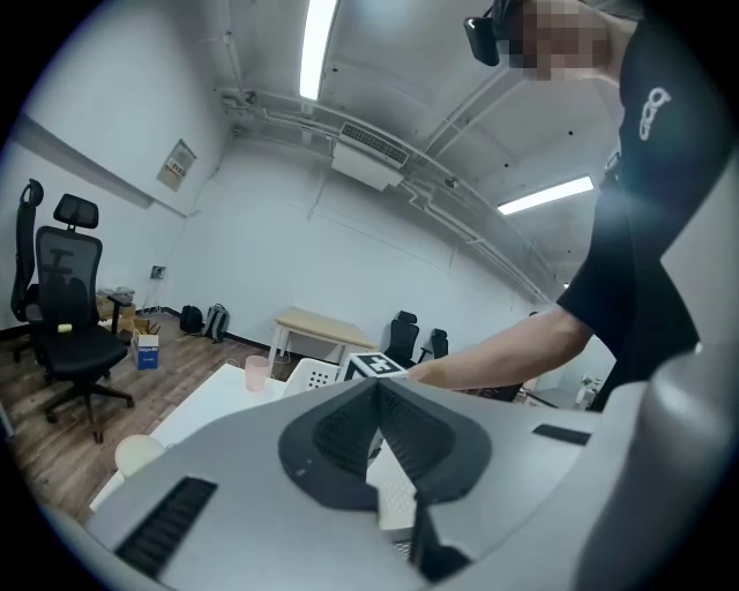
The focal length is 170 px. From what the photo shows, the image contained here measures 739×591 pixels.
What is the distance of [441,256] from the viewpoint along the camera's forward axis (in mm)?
3031

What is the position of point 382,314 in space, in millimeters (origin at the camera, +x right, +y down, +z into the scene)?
(146, 337, 2751)

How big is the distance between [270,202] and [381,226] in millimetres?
1713

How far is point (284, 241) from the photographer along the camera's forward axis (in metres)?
2.245

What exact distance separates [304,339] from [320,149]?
9.631 feet

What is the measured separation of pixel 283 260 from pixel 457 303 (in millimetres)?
3100

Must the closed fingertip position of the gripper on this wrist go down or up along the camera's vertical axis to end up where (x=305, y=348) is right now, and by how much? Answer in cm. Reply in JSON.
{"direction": "down", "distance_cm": 75.3}

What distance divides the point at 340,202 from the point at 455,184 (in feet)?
5.379

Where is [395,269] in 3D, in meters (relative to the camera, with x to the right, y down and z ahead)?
(0.352, -0.385, 2.773)

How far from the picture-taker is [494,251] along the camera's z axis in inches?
106.80

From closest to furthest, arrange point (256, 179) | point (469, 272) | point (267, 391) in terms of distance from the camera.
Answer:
point (267, 391)
point (256, 179)
point (469, 272)

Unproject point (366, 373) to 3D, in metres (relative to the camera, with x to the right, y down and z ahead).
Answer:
(-0.009, 0.101, 0.207)

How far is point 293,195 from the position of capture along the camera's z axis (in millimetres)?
2237

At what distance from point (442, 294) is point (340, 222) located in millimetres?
2160

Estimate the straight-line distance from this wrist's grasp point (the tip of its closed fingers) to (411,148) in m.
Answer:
2.313

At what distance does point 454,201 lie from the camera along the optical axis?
277.7 centimetres

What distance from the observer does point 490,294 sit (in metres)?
3.472

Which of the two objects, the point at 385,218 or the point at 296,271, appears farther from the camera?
the point at 385,218

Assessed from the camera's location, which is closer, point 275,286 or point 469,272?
point 275,286

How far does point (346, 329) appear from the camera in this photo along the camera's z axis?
2.101m

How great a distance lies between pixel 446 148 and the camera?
186.3 centimetres

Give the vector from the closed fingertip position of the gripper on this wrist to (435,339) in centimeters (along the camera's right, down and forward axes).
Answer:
(107.9, 76.2, 278.9)

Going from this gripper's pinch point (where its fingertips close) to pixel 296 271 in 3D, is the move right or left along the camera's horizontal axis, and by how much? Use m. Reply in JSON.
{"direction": "left", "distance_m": 1.094}

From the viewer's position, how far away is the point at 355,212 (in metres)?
2.535

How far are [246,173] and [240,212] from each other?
0.653 meters

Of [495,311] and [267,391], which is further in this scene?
[495,311]

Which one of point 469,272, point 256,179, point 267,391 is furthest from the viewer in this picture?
point 469,272
